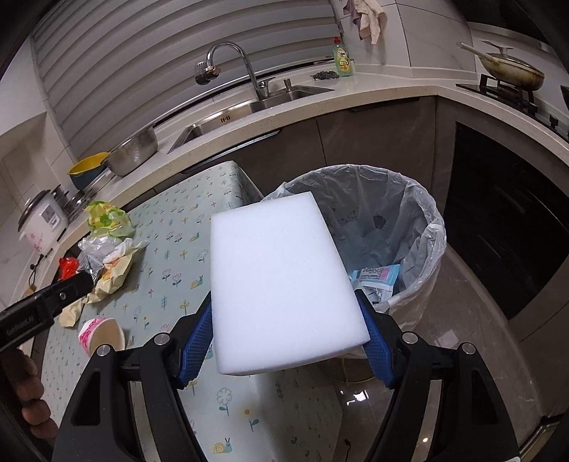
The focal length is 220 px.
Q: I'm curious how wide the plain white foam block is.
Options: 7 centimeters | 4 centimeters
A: 7 centimeters
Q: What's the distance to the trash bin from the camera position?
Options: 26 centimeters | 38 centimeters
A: 38 centimeters
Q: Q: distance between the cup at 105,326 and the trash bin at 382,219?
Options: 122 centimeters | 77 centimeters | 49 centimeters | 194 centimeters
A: 49 centimeters
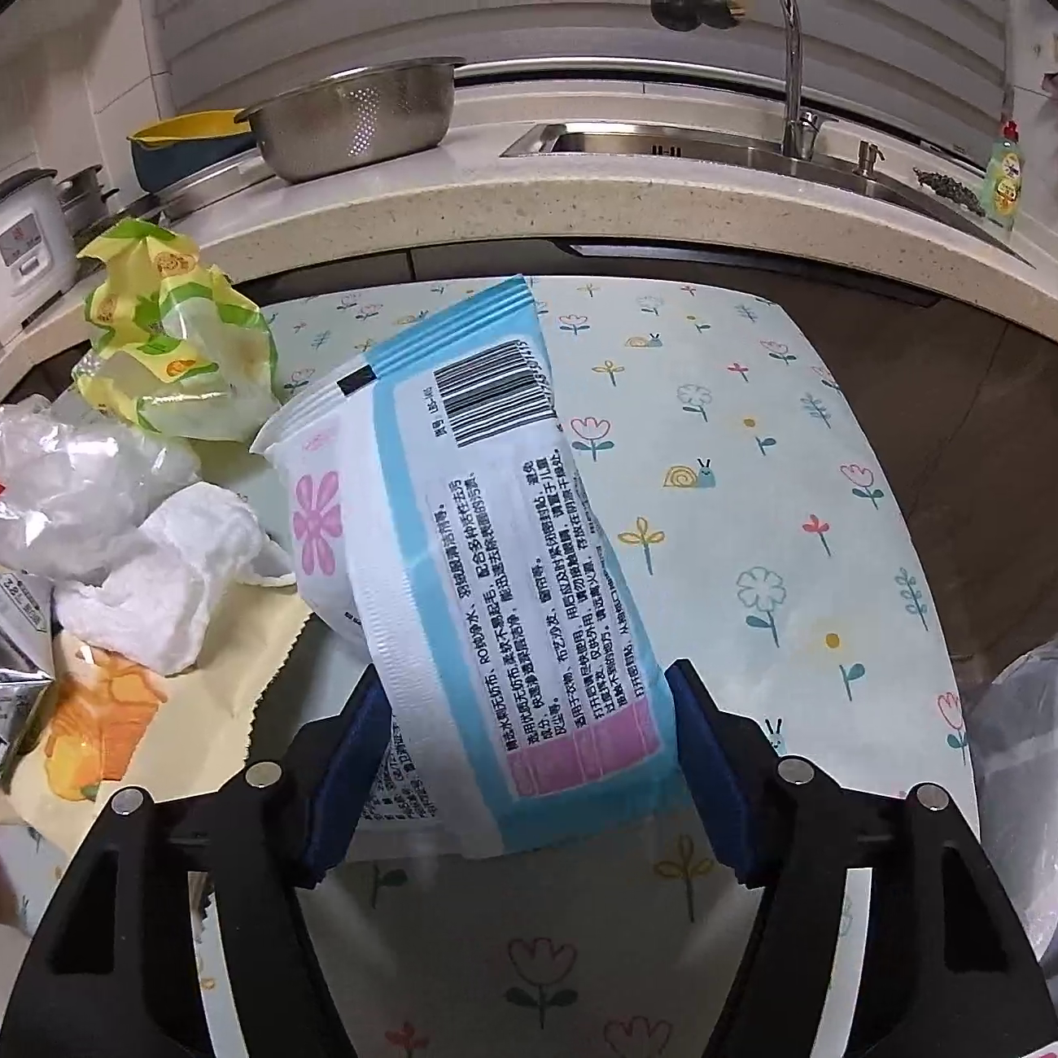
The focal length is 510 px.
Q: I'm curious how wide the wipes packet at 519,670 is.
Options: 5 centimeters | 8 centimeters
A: 5 centimeters
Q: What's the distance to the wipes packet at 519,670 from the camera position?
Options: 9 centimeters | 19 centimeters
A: 9 centimeters
